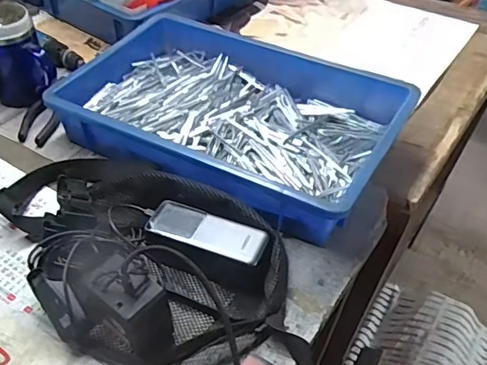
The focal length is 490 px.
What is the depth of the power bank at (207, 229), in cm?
54.0
